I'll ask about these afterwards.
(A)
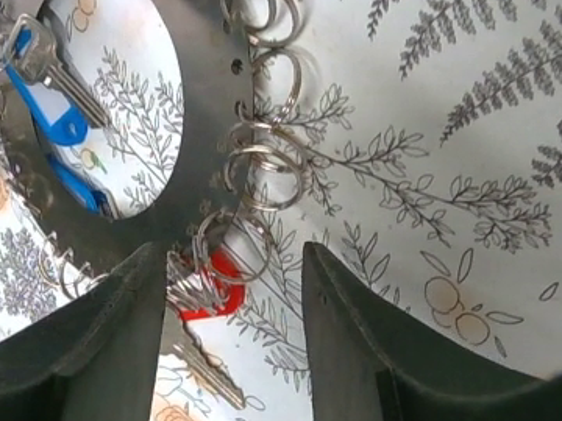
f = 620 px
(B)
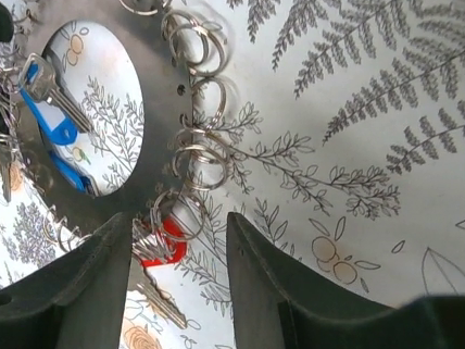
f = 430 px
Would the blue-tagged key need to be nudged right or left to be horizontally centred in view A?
right
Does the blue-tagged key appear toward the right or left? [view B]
left
